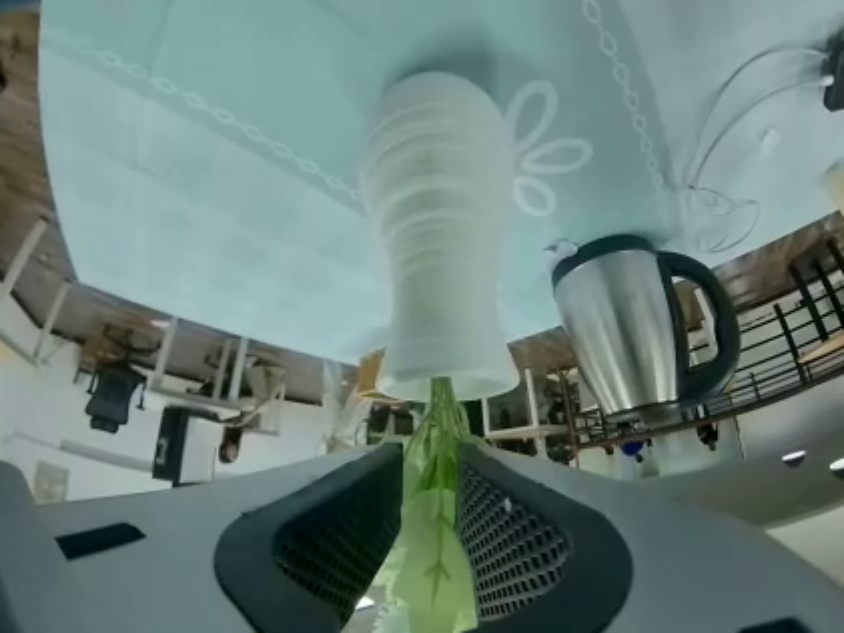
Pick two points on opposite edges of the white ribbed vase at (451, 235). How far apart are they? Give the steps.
Physical size ≈ 6.0 cm
Edges: (378, 237), (505, 235)
Size in pixels = sqrt((505 - 378)^2 + (237 - 235)^2) = 127 px
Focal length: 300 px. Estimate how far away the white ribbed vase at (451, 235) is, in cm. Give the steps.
Distance = focal length * physical size / size in pixels = 300 * 6.0 / 127 = 14.2 cm
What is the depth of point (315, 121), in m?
0.208
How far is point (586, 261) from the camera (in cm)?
33.6
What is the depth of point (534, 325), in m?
0.553
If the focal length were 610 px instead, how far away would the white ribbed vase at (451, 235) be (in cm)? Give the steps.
Distance = focal length * physical size / size in pixels = 610 * 6.0 / 127 = 28.8 cm
